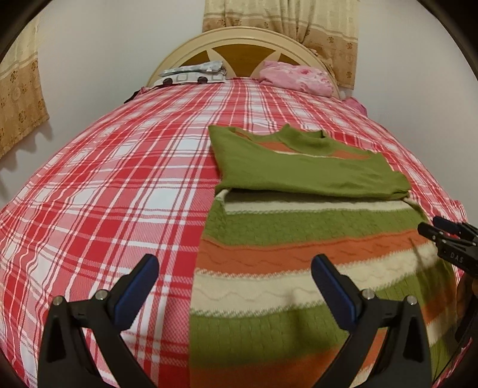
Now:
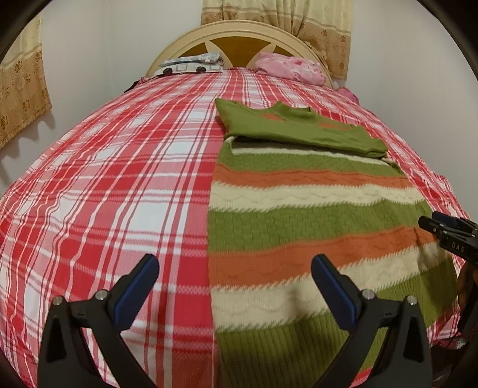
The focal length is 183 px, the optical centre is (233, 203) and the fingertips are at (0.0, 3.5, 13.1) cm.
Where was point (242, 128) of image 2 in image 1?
[239, 177]
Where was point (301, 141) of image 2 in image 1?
[315, 192]
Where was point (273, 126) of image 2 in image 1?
[279, 170]
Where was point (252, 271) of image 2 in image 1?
out of view
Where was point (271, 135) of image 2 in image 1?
[276, 186]
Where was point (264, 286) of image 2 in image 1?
out of view
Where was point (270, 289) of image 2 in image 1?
out of view
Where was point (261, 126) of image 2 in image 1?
[263, 171]
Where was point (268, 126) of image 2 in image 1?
[273, 170]
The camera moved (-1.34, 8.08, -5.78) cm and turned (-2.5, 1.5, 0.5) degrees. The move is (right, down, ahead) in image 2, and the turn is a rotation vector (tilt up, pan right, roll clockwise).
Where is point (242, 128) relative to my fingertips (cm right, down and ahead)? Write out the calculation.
In image 1: (239, 177)
Lens distortion: too large to triangulate
Depth by eye ≈ 28.4 cm
Right of the camera ≈ 1.5 cm
Down from the camera ≈ -12.4 cm
From the fingertips = (right, down, depth) - fingertips = (1.5, -12.4, 28.4) - (0.0, 3.5, 13.1) = (1.5, -15.9, 15.3) cm
Would closing now pinch that exact spot? no
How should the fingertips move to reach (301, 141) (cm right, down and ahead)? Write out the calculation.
In image 1: (315, 192)
Lens distortion: too large to triangulate
Depth by eye ≈ 28.4 cm
Right of the camera ≈ 11.6 cm
Down from the camera ≈ -10.6 cm
From the fingertips = (right, down, depth) - fingertips = (11.6, -10.6, 28.4) - (0.0, 3.5, 13.1) = (11.6, -14.1, 15.3) cm
Would closing now pinch that exact spot? no
